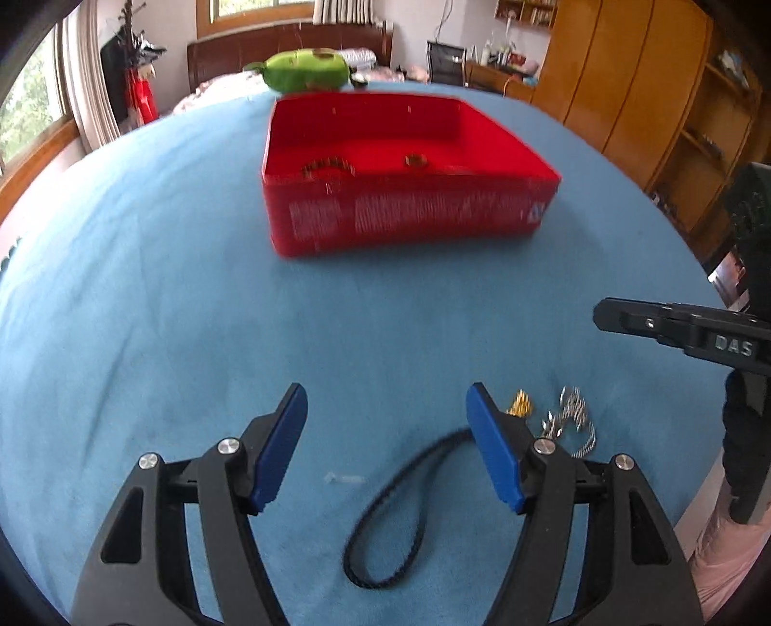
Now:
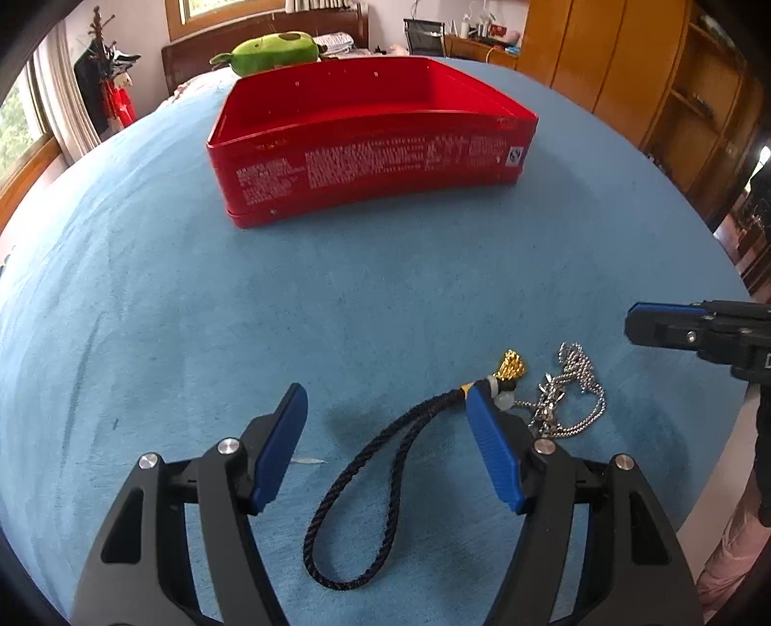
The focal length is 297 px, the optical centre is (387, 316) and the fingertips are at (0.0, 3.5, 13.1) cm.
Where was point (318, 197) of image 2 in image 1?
[361, 238]
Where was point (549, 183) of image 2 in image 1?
[563, 235]
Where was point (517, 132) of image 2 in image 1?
[541, 191]
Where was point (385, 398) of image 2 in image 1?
[417, 429]
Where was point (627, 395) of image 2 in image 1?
[616, 432]
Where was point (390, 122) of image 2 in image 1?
[433, 179]
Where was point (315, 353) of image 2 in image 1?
[356, 386]
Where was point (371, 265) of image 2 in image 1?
[407, 308]
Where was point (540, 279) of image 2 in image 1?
[550, 329]
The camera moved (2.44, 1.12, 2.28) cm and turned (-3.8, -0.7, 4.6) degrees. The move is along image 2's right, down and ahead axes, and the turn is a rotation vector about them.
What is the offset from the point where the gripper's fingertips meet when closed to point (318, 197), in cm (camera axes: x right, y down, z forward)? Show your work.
Match in image 1: (361, 238)
Lens distortion: too large to triangulate
Estimated depth ≈ 18.8 cm
Right of the camera ≈ -4.7 cm
Down from the camera ≈ -8.2 cm
Offset = (right, down, depth) - fingertips = (-4.7, -8.2, 18.8) - (0.0, 3.5, 13.1) = (-4.7, -11.7, 5.7) cm
Between the fingers? no
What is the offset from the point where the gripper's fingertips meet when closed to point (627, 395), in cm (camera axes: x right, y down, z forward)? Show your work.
Match in image 1: (616, 432)
Lens distortion: too large to triangulate
Estimated depth ≈ 14.0 cm
Right of the camera ≈ 15.6 cm
Down from the camera ≈ 5.1 cm
Offset = (right, down, depth) - fingertips = (15.6, 5.1, 14.0) - (0.0, 3.5, 13.1) = (15.6, 1.6, 0.9) cm
Between the fingers? no
